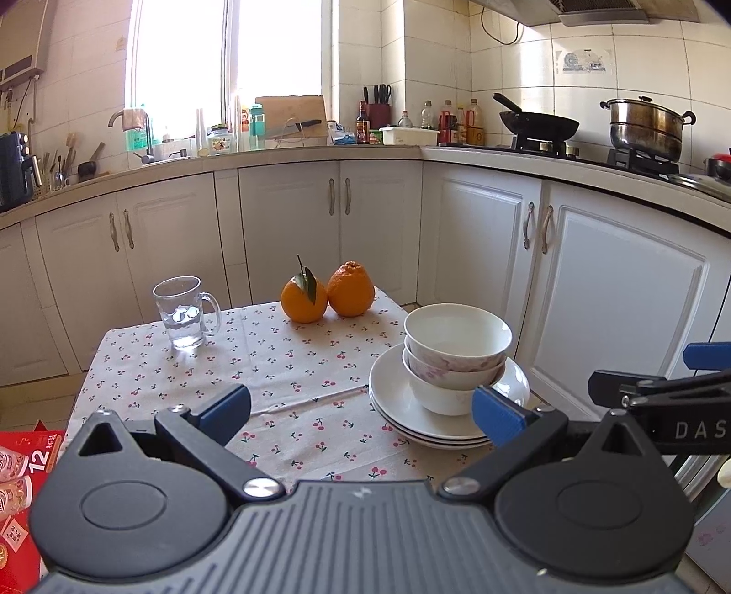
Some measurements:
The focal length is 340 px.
Estimate the camera's range to point [299, 540]. Measure in millimeters. -> roughly 43 millimetres
Estimate the camera's range to point [617, 173]. Measure in millimeters. -> roughly 563 millimetres
Estimate the camera's range to point [340, 45]. Measure in millimeters. -> roughly 1404 millimetres
